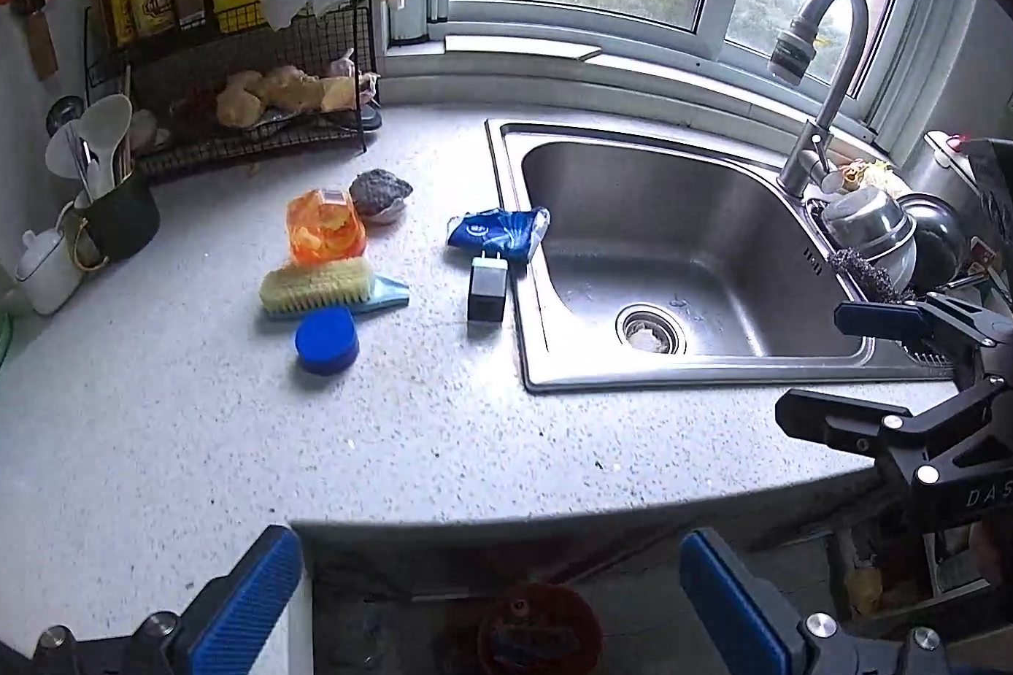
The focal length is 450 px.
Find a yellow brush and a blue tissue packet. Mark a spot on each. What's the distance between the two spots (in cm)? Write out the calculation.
Yellow brush: pixel (291, 288), depth ≈ 30.7 cm
Blue tissue packet: pixel (502, 232), depth ≈ 35.2 cm
Gap across the image ≈ 16.7 cm
Depth gap = 35.2 - 30.7 = 4.5 cm
Straight-line distance = √(gap across the image² + depth gap²) = √(16.7² + 4.5²) = 17.3 cm
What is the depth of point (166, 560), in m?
0.22
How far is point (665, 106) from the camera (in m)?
0.53
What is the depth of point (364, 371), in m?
0.30
